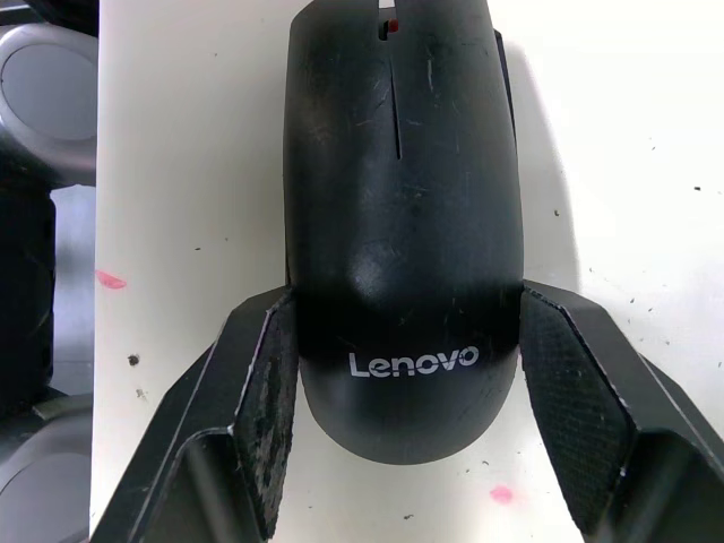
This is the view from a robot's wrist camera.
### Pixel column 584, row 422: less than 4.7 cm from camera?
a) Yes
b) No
b

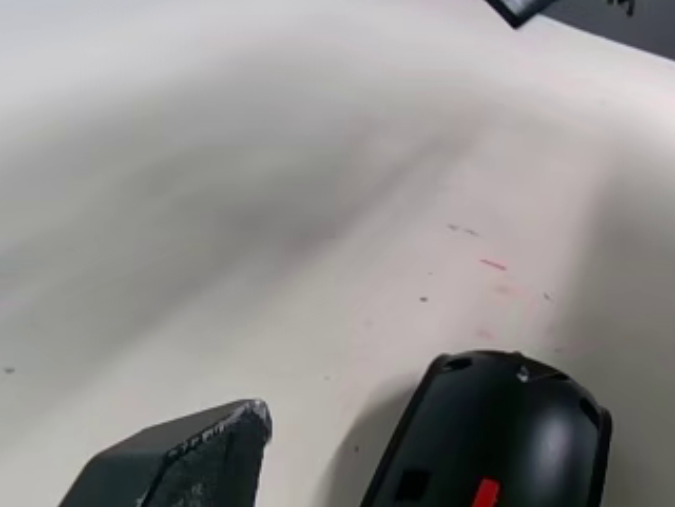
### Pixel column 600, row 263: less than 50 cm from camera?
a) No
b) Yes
b

